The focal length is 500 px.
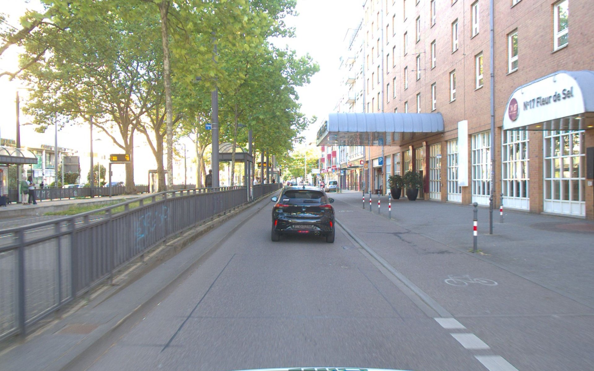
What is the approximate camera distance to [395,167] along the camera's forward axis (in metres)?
47.3

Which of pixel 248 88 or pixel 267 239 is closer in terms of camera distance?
pixel 267 239

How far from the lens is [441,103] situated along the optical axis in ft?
107

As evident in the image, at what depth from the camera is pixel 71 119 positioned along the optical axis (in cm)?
4562

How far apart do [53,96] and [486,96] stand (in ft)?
120

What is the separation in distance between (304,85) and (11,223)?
13112 mm

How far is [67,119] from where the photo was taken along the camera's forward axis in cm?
4600

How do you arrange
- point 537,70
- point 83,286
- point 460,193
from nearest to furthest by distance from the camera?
1. point 83,286
2. point 537,70
3. point 460,193

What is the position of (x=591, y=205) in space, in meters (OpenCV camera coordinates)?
(9.68, 0.74, 16.67)

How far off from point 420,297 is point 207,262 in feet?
14.5

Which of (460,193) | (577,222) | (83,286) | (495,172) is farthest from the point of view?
(460,193)

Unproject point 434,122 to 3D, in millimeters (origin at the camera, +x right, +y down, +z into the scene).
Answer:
(8509, -3658, 32001)

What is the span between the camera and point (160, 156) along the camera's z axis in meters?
56.6

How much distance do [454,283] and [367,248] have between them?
461cm

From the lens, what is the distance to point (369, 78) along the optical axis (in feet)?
197

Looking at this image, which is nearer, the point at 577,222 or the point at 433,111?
the point at 577,222

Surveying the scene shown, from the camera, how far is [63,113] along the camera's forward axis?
4151 cm

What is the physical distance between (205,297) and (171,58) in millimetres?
7413

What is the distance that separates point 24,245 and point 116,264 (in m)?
2.43

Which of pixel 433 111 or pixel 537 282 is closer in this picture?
pixel 537 282

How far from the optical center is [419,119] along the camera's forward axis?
32062 mm

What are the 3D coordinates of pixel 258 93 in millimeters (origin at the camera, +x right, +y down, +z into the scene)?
(-2133, -4146, 24515)

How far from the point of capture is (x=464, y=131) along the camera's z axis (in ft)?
91.7
